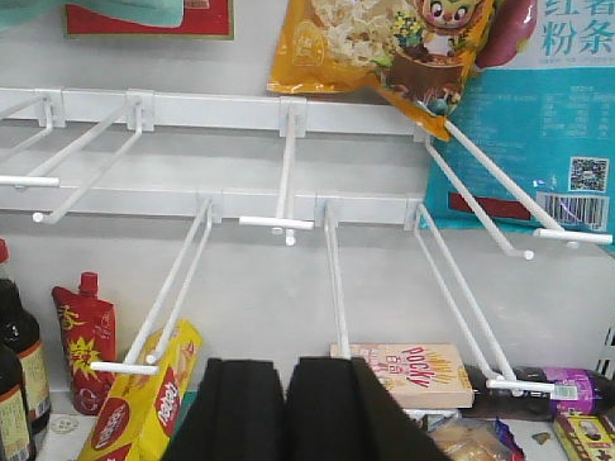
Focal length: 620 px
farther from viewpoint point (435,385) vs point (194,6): Point (435,385)
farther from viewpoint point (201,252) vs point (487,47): Point (201,252)
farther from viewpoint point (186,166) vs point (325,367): Point (186,166)
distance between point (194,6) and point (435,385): 46.1cm
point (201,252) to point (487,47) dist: 36.4cm
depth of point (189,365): 69.3cm
